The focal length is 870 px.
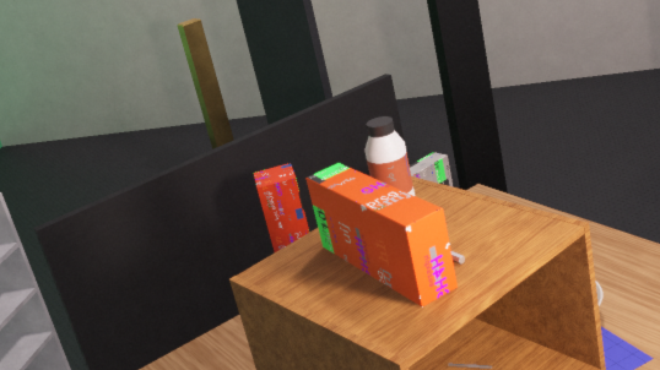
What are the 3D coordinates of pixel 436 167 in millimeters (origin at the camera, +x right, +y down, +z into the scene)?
(187, -32, 1540)

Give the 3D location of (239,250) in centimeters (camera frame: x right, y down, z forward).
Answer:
(-18.9, 13.7, 183.5)

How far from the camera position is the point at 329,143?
1902 mm

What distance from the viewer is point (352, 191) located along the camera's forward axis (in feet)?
2.843

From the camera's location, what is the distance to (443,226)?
801 millimetres

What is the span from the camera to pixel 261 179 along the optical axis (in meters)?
1.566

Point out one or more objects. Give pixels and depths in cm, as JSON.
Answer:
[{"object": "box", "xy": [281, 205], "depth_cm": 155.7}, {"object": "bottle", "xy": [388, 154], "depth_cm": 97.4}]

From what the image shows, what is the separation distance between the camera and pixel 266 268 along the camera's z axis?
0.941 m

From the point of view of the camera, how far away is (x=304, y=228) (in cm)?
158.3

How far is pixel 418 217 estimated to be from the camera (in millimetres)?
788

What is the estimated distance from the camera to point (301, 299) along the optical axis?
87.0 cm
